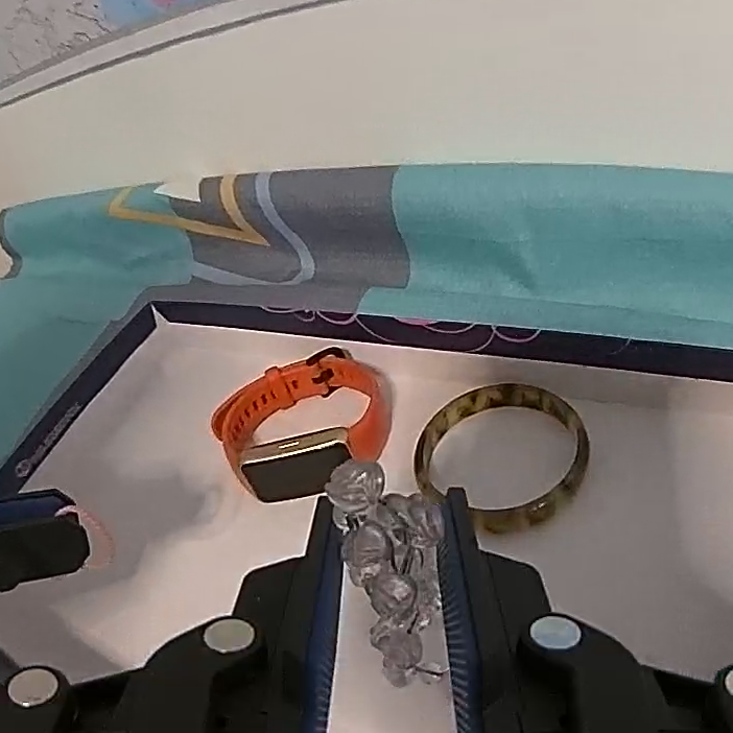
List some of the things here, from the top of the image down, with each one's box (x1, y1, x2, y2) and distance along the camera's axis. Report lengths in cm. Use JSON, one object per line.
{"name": "orange smartwatch", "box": [211, 348, 391, 502], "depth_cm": 22.5}
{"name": "brown bangle bracelet", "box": [415, 383, 590, 534], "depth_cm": 19.8}

